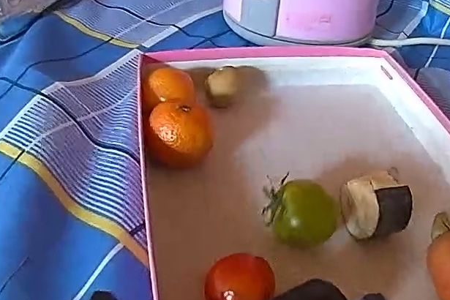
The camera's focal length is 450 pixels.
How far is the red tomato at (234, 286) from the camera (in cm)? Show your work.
Real size ≈ 2.9 cm
Edges: (203, 286), (275, 286)
Size in the image = 275 - 203 = 72 px
Depth = focal length · real size / size in the image = 450 · 2.9 / 72 = 18.1 cm
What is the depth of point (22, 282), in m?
0.185
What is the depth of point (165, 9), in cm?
42.0
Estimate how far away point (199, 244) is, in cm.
21.3
